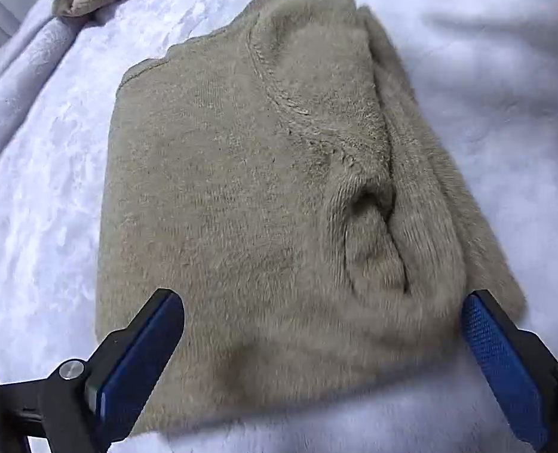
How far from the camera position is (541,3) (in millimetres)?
173

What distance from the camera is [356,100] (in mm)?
171

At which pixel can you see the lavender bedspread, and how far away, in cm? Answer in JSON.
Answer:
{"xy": [527, 94], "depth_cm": 16.2}

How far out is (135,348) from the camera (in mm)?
89

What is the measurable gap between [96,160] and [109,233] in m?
0.14

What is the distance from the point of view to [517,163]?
0.15 metres

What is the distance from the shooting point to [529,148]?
15.2 cm

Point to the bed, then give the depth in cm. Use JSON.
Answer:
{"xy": [557, 231], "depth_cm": 13.1}

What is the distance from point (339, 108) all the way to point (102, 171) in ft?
0.74

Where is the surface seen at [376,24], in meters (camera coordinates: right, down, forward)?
(0.062, -0.134, 0.213)

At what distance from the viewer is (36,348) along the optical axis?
0.853 feet

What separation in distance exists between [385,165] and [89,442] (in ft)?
0.48

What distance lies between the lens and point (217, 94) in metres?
0.22

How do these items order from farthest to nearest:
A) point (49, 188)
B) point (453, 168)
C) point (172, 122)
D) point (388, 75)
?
point (49, 188)
point (172, 122)
point (388, 75)
point (453, 168)

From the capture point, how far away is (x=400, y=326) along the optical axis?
0.13 meters

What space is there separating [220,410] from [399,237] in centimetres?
11.3

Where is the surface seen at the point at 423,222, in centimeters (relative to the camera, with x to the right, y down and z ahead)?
(6.0, -0.1, 14.6)

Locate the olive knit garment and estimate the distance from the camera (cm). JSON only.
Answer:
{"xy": [269, 195], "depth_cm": 17.6}

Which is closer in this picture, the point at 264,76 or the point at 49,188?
the point at 264,76

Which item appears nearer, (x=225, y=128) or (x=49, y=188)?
(x=225, y=128)
